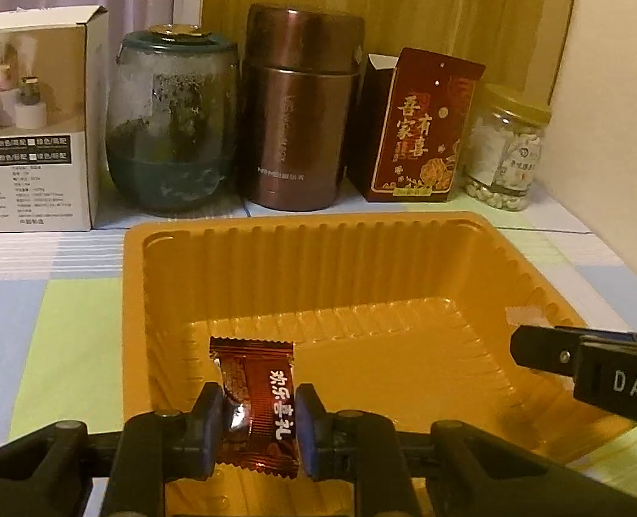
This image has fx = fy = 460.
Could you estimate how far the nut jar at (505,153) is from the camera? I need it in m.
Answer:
0.504 m.
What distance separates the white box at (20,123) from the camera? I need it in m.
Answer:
0.287 m.
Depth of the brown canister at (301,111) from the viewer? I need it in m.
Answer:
0.398 m.
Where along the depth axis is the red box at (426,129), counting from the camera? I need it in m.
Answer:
0.454 m.
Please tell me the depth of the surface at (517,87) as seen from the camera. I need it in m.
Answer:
0.571 m.
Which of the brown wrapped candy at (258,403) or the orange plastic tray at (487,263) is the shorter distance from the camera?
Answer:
The brown wrapped candy.
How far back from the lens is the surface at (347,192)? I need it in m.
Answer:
0.494 m.
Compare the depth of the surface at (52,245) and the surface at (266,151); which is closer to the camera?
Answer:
The surface at (52,245).
